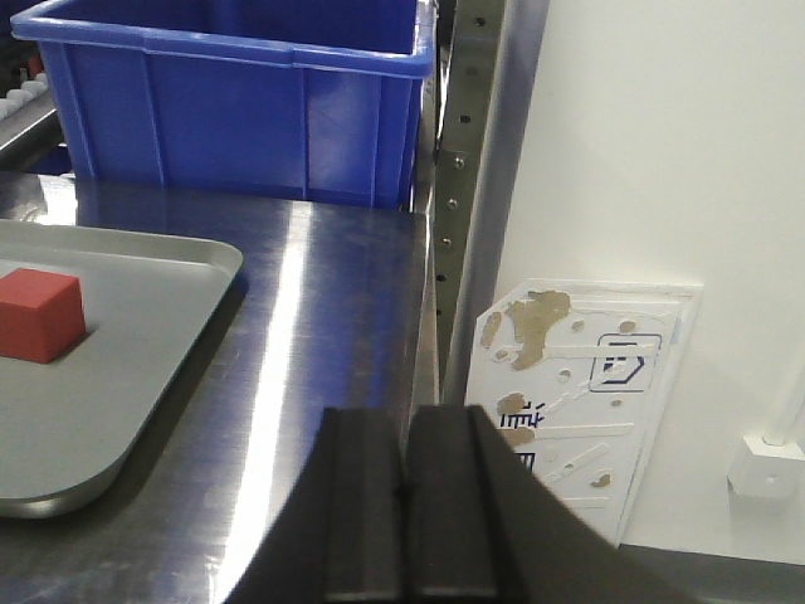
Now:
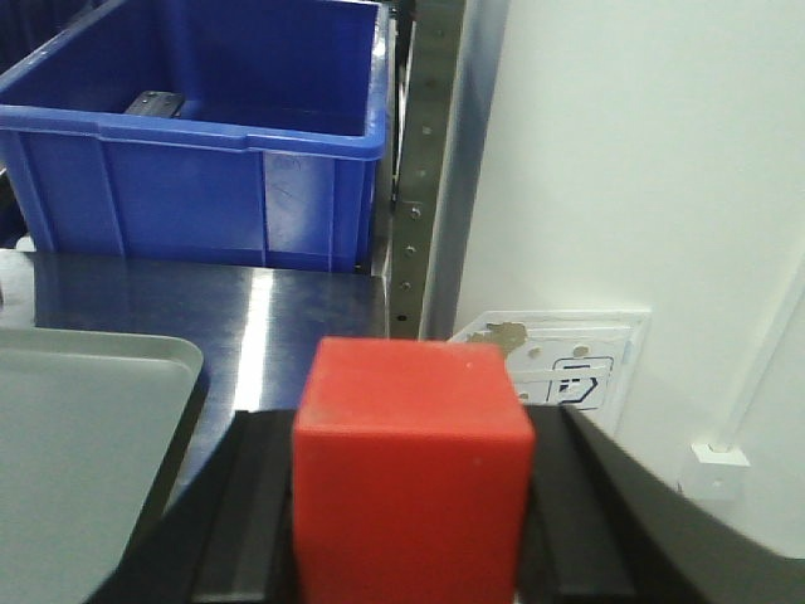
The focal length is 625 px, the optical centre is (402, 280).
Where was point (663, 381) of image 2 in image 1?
[714, 364]
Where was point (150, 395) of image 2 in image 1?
[186, 291]
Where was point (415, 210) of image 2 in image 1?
[459, 160]
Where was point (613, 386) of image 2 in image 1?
[661, 367]
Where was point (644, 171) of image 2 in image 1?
[700, 129]
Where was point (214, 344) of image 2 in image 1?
[253, 256]
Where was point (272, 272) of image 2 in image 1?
[313, 204]
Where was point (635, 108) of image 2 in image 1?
[692, 60]
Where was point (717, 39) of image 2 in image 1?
out of view
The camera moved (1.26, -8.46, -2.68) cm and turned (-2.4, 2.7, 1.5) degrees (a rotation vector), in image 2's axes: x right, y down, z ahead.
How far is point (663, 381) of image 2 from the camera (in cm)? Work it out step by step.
In image 1: (714, 364)
Lens distortion: small
Without the rotation = (714, 364) rotated by (2.4, -2.7, -1.5) degrees = (678, 328)
Disparity in y = 328 - 381 = -53 px
Pixels from centre = 328 - 280 = 48 px
Depth = (focal length * move down - pixels from centre * move ahead) / disparity = (625 * (-8.46) - 48 * (-2.68)) / (-53) = (-5287.5 - (-128.64)) / (-53) = -5158.86 / (-53) = 97.3 cm
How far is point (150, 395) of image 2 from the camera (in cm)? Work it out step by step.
In image 1: (186, 291)
Lens distortion: small
Without the rotation = (186, 291) rotated by (2.4, -2.7, -1.5) degrees = (152, 271)
Disparity in y = 271 - 395 = -124 px
Pixels from centre = 271 - 280 = -9 px
Depth = (focal length * move down - pixels from centre * move ahead) / disparity = (625 * (-8.46) - (-9) * (-2.68)) / (-124) = (-5287.5 - 24.12) / (-124) = -5311.62 / (-124) = 42.8 cm
